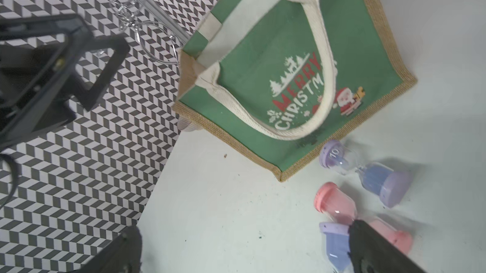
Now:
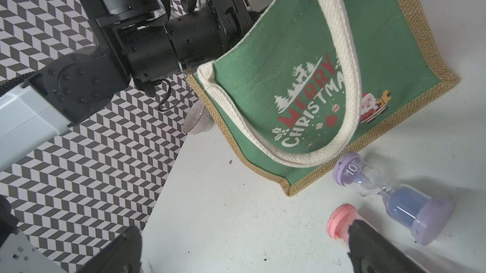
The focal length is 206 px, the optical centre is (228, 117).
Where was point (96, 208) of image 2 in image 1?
[88, 205]
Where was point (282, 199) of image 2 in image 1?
[275, 184]
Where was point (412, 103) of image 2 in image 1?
[381, 99]
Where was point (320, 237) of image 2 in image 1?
[308, 212]
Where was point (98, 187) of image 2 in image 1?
[90, 184]
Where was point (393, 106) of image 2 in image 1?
[367, 101]
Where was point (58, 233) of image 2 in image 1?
[48, 230]
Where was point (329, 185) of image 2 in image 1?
[316, 168]
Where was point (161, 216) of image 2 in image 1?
[156, 211]
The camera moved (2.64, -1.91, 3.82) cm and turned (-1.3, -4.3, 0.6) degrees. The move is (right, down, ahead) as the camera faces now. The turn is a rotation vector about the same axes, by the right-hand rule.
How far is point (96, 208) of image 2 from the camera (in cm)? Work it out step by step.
Same point in image 1: (88, 205)
Lens distortion: small, but non-square pixels can throw off triangulation
Estimated depth ≈ 66.1 cm
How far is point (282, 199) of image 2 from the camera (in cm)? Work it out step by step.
Same point in image 1: (275, 184)
Lens distortion: small, but non-square pixels can throw off triangulation
Estimated depth ≈ 33.9 cm
